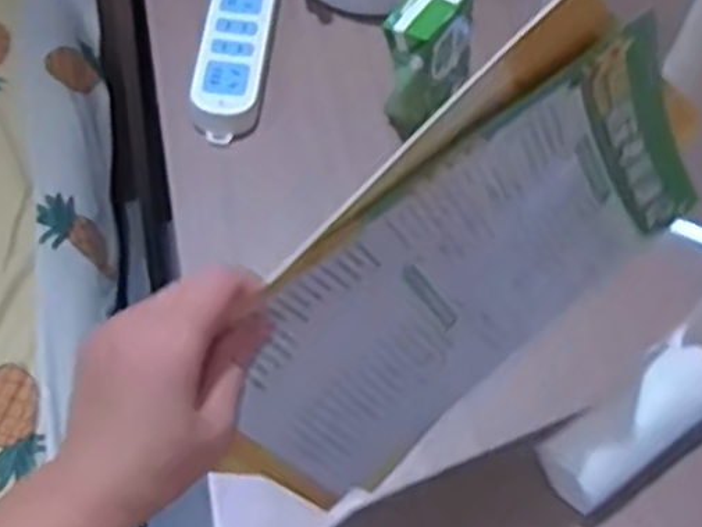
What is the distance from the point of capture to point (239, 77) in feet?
2.503

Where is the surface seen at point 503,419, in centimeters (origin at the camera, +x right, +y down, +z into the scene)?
(10.9, 11.0, 71.2)

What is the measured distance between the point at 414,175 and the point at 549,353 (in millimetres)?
314

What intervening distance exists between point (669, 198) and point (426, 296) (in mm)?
156

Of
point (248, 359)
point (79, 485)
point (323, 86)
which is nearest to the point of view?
point (79, 485)

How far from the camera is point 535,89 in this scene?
0.426 meters

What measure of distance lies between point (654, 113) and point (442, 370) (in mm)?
181

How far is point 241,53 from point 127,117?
0.584m

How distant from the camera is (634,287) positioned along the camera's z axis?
0.716m

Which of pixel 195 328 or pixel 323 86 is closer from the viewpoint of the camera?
pixel 195 328

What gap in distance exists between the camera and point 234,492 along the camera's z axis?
0.624 m

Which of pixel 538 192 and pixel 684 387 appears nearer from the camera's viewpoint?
pixel 538 192

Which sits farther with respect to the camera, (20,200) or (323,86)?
(20,200)

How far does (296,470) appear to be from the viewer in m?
0.548

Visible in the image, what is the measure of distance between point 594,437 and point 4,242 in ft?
2.513

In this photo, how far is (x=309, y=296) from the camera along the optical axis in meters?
0.470

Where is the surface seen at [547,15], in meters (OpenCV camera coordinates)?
(0.078, -0.099, 0.393)

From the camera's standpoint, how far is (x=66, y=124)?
127.4 cm

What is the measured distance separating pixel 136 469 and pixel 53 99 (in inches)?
37.95

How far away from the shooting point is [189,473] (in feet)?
1.415

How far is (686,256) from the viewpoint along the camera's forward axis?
0.718 m

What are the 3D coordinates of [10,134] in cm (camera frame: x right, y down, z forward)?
(-42.5, -16.2, 122.3)

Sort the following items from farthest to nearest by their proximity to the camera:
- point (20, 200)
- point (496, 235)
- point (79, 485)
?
point (20, 200) → point (496, 235) → point (79, 485)
